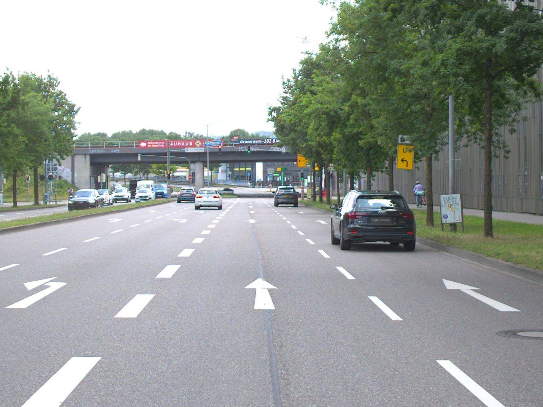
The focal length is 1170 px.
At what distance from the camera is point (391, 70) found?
41.4 meters

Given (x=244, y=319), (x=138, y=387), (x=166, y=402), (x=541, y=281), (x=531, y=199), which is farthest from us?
(x=531, y=199)

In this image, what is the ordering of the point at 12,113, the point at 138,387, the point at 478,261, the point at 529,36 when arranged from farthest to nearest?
the point at 12,113, the point at 529,36, the point at 478,261, the point at 138,387

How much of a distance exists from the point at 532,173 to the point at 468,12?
978 inches

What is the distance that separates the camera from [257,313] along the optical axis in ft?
45.1

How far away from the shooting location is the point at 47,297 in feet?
50.3

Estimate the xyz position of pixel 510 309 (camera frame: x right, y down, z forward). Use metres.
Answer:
(2.98, 1.31, 14.55)

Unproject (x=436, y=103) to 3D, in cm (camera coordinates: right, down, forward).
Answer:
(563, -339, 3972)

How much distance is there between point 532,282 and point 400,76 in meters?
21.0

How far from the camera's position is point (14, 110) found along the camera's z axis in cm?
7904

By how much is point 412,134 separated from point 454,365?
3302 cm

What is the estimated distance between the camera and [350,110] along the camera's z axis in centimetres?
5935

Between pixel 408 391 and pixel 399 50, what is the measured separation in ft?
103

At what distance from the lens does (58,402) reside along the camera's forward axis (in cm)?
806

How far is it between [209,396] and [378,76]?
33311mm

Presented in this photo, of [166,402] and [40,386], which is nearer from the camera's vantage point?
[166,402]

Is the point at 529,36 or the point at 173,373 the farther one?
the point at 529,36

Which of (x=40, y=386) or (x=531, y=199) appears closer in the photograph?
(x=40, y=386)

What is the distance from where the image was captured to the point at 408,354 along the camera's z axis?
414 inches

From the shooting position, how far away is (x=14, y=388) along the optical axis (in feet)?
28.5

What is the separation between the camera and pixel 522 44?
2718 centimetres

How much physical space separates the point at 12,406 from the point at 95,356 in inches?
90.5

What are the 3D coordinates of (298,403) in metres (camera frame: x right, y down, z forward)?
(0.19, 1.41, 8.25)
